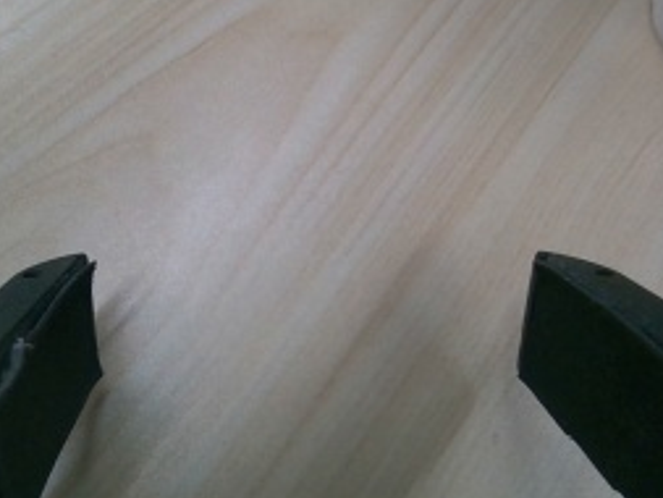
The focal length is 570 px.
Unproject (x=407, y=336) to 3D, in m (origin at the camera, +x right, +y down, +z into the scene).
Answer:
(0.015, 0.018, 0.117)

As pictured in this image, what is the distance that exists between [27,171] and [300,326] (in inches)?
2.58

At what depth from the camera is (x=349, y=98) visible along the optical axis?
0.443 feet

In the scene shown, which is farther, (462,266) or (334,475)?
(462,266)

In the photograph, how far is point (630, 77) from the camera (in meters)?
0.154

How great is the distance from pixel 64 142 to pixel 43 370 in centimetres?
6.4

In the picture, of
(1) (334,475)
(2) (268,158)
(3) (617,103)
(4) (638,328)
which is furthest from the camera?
(3) (617,103)

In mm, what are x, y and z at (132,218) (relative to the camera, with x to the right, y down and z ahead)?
(-41, -6, 113)

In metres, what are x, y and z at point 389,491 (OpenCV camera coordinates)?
(0.010, 0.044, 0.106)

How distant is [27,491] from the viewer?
2.58 inches

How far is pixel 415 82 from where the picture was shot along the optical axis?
0.461ft

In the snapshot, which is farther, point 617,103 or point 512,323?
point 617,103

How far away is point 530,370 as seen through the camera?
115 mm

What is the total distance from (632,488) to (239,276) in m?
0.072

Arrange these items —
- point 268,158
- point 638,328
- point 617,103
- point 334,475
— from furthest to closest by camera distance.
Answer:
point 617,103
point 268,158
point 334,475
point 638,328

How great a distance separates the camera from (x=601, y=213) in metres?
0.137

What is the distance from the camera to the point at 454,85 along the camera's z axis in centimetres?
14.3

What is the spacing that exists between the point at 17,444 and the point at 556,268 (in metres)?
0.080

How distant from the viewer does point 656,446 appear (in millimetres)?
74

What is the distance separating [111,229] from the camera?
0.112m

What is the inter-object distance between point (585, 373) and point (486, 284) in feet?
0.134

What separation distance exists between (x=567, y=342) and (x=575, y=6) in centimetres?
11.0
